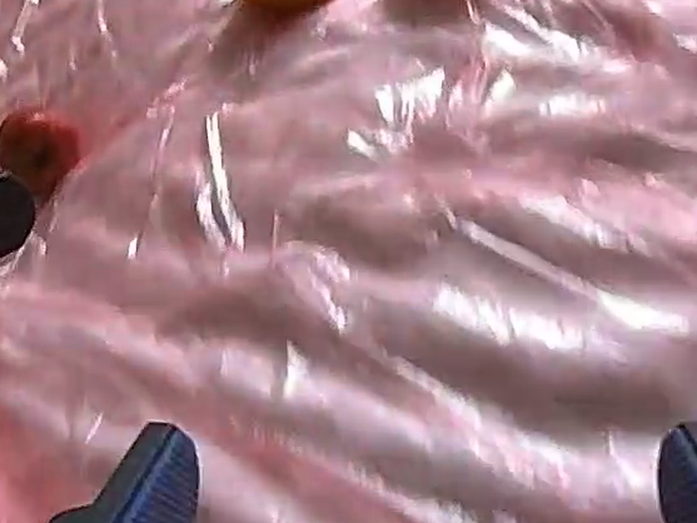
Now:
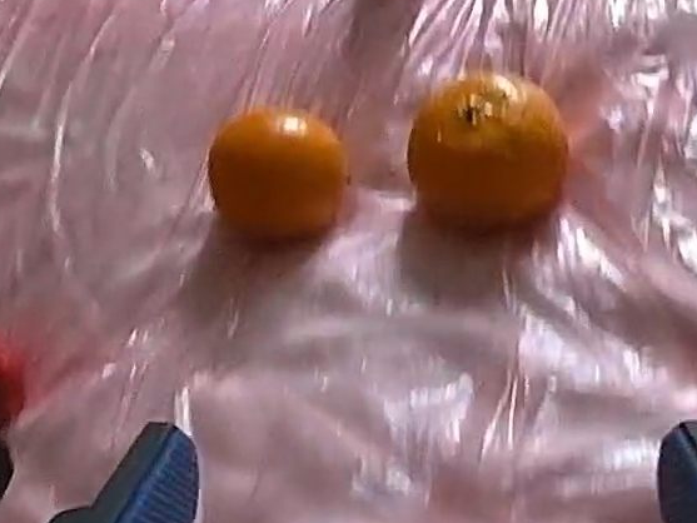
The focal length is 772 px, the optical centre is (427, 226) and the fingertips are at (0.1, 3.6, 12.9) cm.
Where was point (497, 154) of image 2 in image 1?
out of view
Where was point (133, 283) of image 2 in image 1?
[171, 55]
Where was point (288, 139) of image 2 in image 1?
out of view
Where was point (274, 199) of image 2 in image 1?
out of view
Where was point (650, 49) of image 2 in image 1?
out of view
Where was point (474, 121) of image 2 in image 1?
out of view
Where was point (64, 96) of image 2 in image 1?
out of view
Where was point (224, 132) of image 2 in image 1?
out of view
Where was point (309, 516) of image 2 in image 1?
[316, 174]
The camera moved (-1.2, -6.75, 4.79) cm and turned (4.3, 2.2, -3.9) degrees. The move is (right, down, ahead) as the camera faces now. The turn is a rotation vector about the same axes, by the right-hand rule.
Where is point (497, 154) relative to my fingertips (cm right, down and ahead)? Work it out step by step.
Match in image 1: out of view, so can't triangulate
Depth by eye ≈ 20.2 cm
Right of the camera = (x − centre x) × depth / focal length = (497 − 427) × 20.2 / 772 = 1.8 cm
Down from the camera = (y − centre y) × depth / focal length = (154 − 226) × 20.2 / 772 = -1.9 cm
From the fingertips = (right, down, depth) − fingertips = (1.8, -1.9, 20.2) − (0.1, 3.6, 12.9) = (1.7, -5.5, 7.3) cm
If I closed now, would that point be between the fingertips? no
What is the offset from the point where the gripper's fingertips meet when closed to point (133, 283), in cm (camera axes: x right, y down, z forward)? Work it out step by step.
Match in image 1: (171, 55)
Lens distortion: too large to triangulate
Depth by eye ≈ 22.3 cm
Right of the camera ≈ -9.0 cm
Down from the camera ≈ 1.7 cm
From the fingertips = (right, down, depth) − fingertips = (-9.0, 1.7, 22.3) − (0.1, 3.6, 12.9) = (-9.1, -1.9, 9.4) cm
If I closed now, would that point be between the fingertips? no
